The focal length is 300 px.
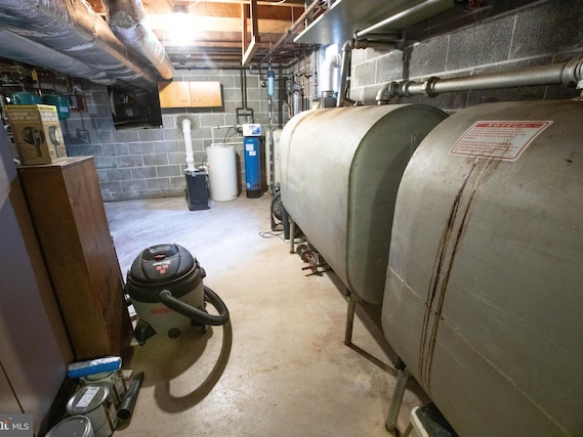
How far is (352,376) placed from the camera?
1631 millimetres

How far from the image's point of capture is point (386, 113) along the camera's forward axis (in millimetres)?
1308

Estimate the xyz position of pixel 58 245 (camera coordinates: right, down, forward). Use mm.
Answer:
(-1034, 119, 1339)

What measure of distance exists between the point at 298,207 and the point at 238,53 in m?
3.01

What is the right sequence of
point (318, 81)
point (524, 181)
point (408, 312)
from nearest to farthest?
point (524, 181)
point (408, 312)
point (318, 81)

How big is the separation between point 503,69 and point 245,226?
303 cm

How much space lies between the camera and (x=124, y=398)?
1471 mm

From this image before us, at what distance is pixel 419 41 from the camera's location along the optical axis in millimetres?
1809

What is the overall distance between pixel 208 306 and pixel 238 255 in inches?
32.9

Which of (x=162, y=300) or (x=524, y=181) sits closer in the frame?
(x=524, y=181)

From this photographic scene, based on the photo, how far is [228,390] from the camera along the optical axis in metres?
1.56

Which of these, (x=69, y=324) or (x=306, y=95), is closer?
(x=69, y=324)

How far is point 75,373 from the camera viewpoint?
1.44m

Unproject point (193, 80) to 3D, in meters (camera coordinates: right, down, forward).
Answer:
(-1.59, -2.23, 4.87)

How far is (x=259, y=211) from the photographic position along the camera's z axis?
4427 millimetres

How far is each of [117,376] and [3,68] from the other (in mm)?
4158

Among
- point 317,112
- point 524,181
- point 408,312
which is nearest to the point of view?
point 524,181

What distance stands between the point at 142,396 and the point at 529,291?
1716 mm

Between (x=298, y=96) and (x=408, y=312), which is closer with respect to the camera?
(x=408, y=312)

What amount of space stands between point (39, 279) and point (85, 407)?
574 millimetres

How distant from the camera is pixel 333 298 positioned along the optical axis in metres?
2.31

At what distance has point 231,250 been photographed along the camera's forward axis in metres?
3.15

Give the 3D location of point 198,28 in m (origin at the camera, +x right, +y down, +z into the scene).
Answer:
(-0.91, -1.86, 2.95)
